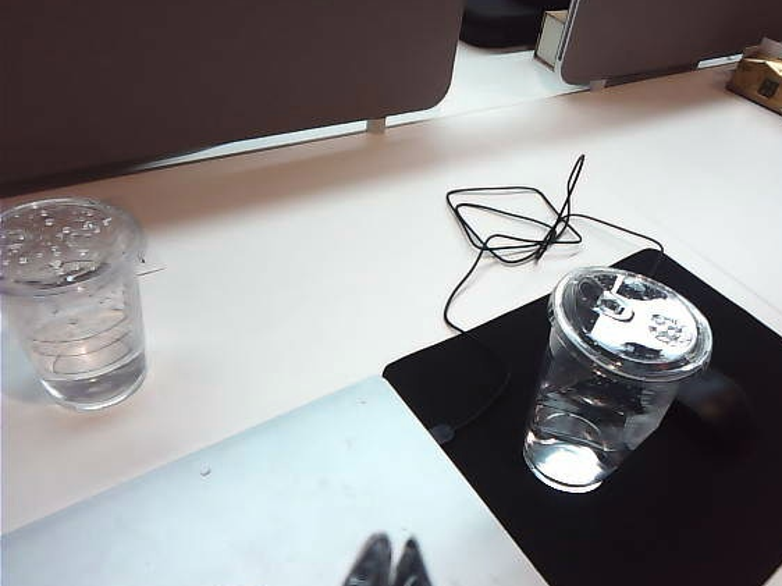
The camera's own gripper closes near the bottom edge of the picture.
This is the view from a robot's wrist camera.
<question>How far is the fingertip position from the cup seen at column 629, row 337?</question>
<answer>28.3 centimetres</answer>
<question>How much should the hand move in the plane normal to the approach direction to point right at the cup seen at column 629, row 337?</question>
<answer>10.4 centimetres right, 10.8 centimetres down</answer>
